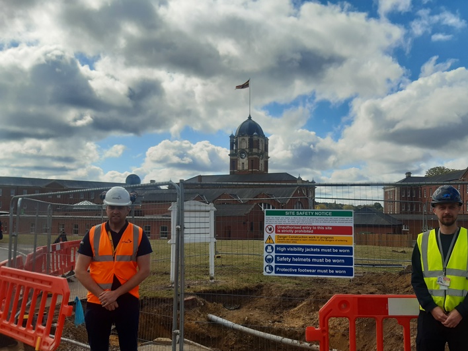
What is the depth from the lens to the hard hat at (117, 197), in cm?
307.0
